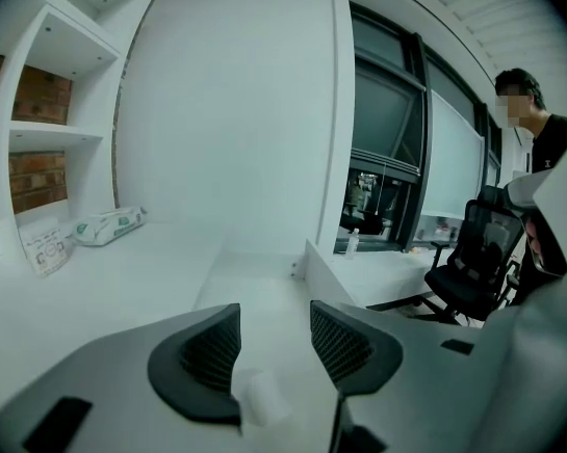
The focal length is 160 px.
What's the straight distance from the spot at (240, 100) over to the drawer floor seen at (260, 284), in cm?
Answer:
68.6 centimetres.
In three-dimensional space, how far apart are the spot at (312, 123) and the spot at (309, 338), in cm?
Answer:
74.6 centimetres.
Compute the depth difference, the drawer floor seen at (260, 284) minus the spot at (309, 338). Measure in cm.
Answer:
13.8 centimetres.
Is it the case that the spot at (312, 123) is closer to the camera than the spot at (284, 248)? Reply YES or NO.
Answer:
YES.
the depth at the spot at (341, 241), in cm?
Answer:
119.1 centimetres.
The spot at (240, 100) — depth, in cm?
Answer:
52.4 centimetres.
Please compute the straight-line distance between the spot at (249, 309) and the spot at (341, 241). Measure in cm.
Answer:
103.0 centimetres.
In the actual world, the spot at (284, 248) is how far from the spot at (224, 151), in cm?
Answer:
51.9 centimetres.
